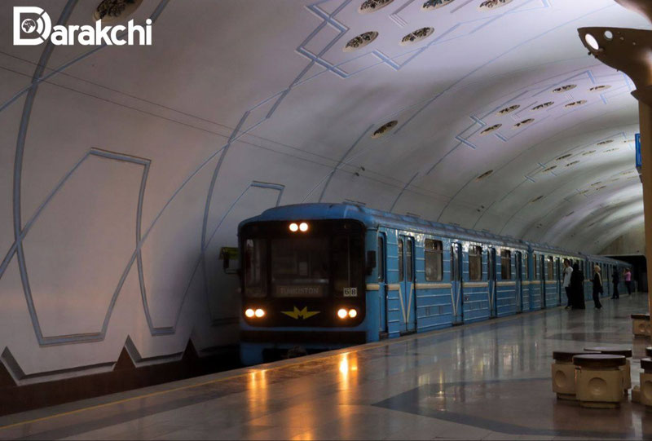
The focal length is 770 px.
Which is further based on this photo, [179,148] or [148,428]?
[179,148]

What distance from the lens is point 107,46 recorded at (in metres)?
11.6

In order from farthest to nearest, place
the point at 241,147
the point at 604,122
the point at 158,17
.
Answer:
the point at 604,122 > the point at 241,147 > the point at 158,17

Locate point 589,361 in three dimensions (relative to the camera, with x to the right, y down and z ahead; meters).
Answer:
(2.42, 1.29, 7.02)

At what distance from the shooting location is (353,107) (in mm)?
18391

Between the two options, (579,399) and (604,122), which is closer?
(579,399)

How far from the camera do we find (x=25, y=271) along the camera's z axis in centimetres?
1181

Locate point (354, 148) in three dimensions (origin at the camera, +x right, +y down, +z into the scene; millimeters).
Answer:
(766, -1953, 20875)

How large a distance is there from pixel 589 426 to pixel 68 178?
9.26 meters

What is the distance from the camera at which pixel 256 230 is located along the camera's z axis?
1334 centimetres

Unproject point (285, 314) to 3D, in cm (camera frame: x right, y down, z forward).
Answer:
(-68, 158, 1294)

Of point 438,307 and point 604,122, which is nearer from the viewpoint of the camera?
point 438,307

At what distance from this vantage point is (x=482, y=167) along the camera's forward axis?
2955 centimetres

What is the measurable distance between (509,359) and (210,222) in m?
8.19

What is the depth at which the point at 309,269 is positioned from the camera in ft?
42.8

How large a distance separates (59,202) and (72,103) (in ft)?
5.42

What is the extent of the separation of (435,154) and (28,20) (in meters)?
16.9

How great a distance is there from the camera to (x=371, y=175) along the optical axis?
23422mm

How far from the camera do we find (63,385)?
1272 centimetres

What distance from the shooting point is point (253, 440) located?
5.58 metres

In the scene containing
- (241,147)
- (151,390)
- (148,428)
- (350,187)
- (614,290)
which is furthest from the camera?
(614,290)

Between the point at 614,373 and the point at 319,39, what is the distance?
966 cm

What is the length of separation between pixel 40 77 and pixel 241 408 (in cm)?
649
